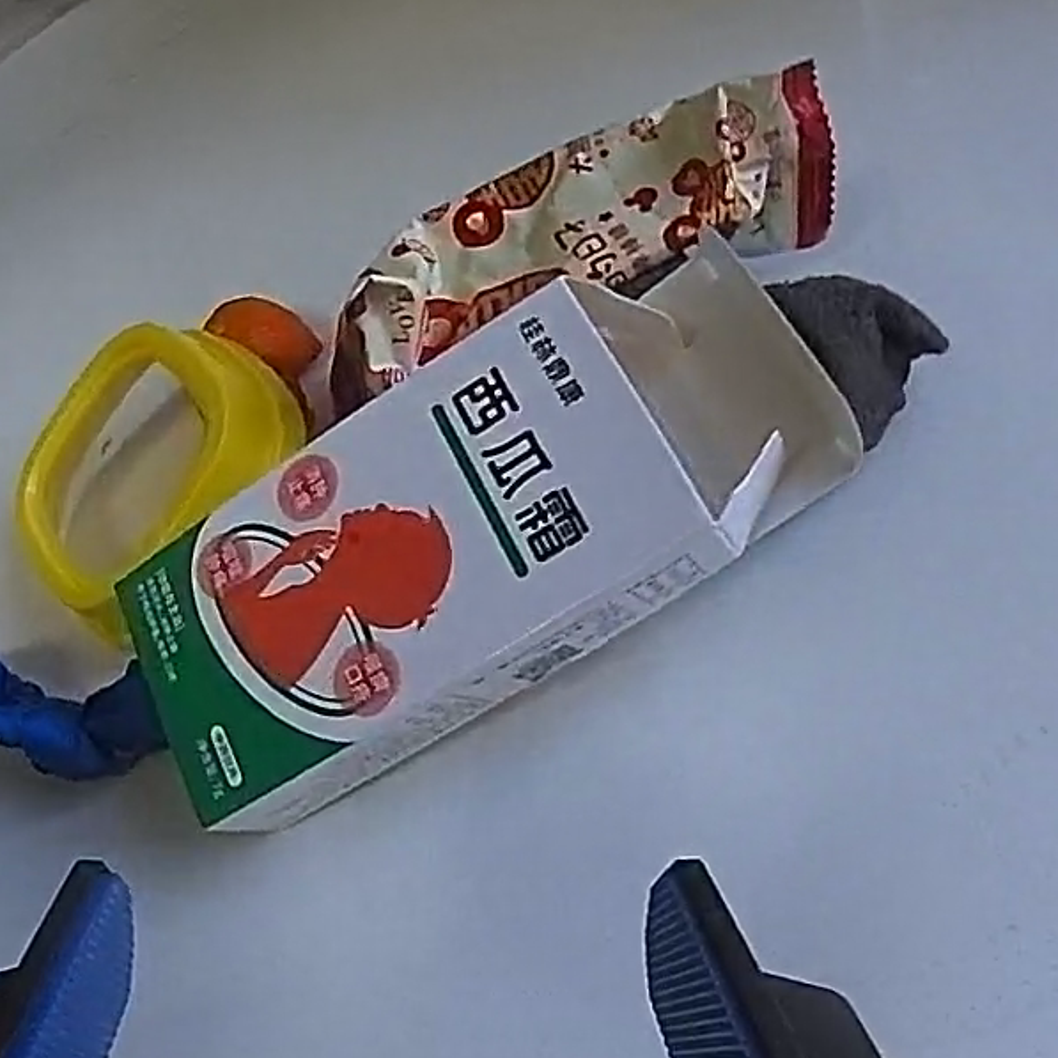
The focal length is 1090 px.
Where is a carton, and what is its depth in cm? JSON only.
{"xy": [603, 449], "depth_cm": 15.7}
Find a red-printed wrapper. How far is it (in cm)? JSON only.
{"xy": [739, 162], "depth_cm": 18.8}
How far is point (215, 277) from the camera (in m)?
0.30
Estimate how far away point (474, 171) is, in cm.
28.0
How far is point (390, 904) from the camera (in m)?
0.19
